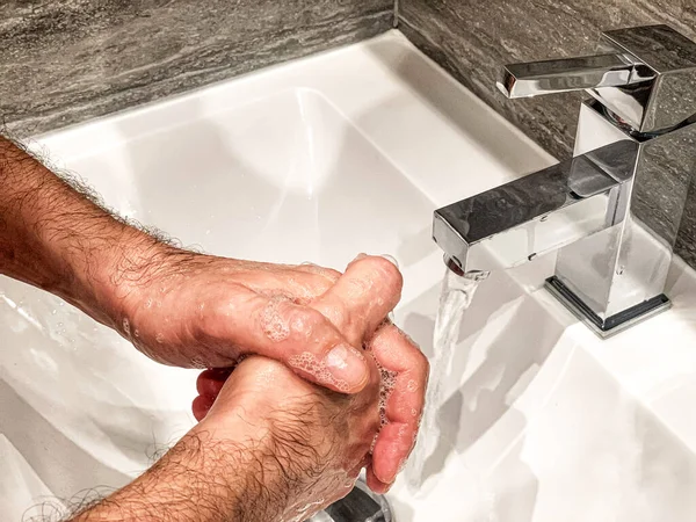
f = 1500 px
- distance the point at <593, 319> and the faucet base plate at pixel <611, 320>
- ~0.010 metres
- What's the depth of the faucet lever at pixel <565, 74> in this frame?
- ~0.701 metres
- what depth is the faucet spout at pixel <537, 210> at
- ~0.738 metres
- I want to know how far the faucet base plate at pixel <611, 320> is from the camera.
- ~0.808 metres
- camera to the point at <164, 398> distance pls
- ~0.893 metres
